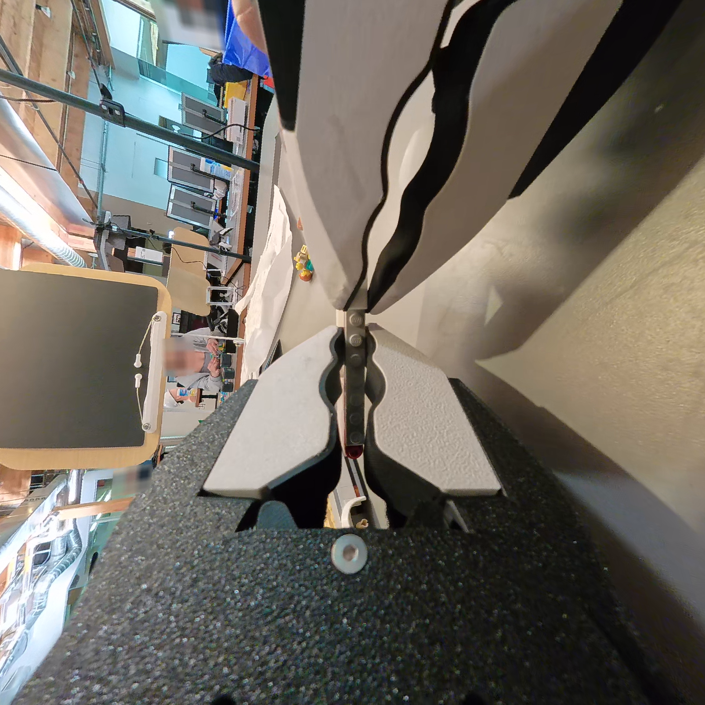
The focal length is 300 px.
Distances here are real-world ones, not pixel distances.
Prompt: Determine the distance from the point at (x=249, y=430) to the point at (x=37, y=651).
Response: approximately 787.9cm

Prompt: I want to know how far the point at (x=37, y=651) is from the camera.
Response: approximately 447.7cm

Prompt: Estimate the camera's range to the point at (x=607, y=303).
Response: approximately 9.7cm

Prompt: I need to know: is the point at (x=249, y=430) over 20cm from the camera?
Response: no

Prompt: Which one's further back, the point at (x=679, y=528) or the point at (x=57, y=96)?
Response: the point at (x=57, y=96)

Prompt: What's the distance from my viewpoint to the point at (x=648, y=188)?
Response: approximately 9.0cm

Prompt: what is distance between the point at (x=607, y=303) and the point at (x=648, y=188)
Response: approximately 3.5cm

